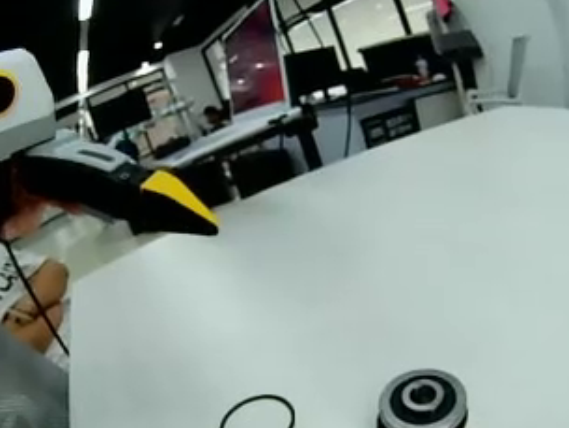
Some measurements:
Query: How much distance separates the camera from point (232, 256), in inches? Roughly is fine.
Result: 17 inches
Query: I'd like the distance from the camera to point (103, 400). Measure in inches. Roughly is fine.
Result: 9 inches
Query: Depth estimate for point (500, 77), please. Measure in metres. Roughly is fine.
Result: 1.93 metres
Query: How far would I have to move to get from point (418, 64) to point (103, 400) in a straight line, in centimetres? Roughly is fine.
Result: 262 centimetres
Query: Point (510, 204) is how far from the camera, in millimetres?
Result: 373 millimetres
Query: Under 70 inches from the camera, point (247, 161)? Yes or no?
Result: no
